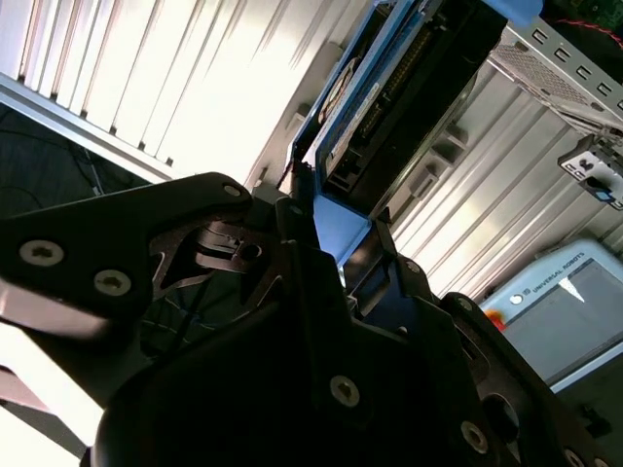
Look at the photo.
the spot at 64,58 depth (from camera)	458 millimetres
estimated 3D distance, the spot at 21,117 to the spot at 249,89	1312 millimetres
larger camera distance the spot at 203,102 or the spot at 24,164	the spot at 24,164
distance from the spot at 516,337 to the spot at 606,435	1975 millimetres
